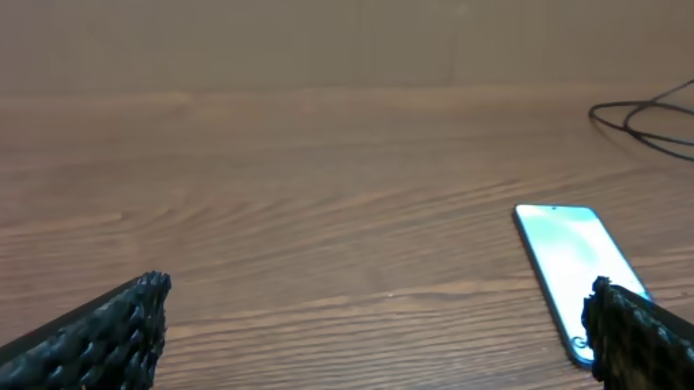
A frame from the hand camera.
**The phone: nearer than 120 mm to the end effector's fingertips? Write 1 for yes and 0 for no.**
0

